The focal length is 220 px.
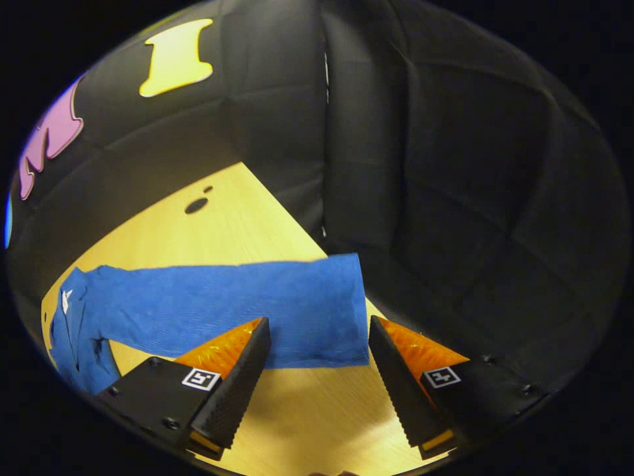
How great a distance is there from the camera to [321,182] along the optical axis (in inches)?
28.49

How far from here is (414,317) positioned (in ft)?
2.341

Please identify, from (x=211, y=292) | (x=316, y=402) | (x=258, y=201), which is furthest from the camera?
(x=258, y=201)

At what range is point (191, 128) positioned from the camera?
0.376m

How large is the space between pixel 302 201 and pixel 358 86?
47.1 centimetres

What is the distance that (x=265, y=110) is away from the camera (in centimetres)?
44.8

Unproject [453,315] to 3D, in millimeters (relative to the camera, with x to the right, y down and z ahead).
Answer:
(455, 287, 555)

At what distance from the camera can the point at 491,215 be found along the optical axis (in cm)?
34.4

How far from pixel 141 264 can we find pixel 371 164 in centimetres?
59.8

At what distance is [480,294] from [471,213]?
272mm

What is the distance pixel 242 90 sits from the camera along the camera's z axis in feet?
1.228

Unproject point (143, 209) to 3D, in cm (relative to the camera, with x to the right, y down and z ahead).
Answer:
(-46.4, -9.1, 42.2)

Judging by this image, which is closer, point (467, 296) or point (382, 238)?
point (467, 296)

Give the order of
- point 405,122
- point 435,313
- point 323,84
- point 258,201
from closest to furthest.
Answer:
point 258,201, point 405,122, point 323,84, point 435,313

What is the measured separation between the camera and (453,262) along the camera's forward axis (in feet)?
1.613

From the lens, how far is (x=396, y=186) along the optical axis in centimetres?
54.8

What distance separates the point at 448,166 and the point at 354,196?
1.056ft

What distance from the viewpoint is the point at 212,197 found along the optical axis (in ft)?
1.241

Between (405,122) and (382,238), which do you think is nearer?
(405,122)

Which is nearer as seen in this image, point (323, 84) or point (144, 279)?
point (144, 279)

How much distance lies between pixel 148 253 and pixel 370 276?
758mm

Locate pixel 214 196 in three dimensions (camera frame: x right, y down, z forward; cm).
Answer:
(-20.4, -9.4, 37.9)

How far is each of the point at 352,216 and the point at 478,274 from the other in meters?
0.454
